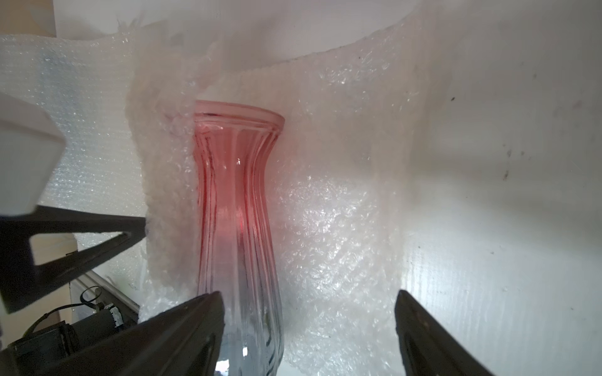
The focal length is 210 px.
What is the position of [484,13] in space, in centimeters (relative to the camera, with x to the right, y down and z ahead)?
(10.8, -9.6, 12.6)

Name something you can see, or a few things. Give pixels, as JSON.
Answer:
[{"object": "ribbed glass vase", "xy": [237, 201]}]

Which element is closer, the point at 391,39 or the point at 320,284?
the point at 391,39

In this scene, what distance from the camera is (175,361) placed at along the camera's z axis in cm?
6.8

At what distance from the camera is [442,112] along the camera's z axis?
13.9 cm

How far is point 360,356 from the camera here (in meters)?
0.182

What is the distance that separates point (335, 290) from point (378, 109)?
0.477 ft

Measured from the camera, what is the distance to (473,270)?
140 mm

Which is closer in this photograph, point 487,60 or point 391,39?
point 487,60

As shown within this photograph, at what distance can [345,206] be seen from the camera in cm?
17.5

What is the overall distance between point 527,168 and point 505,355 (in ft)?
0.369

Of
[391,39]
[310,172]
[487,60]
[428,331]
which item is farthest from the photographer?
[310,172]

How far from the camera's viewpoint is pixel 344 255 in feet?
0.590

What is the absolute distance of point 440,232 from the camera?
0.147 m

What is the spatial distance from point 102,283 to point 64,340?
0.105 metres

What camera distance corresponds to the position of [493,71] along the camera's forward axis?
0.413 feet

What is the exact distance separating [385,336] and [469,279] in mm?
77

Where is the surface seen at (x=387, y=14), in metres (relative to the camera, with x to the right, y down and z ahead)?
(0.059, -0.113, 0.149)
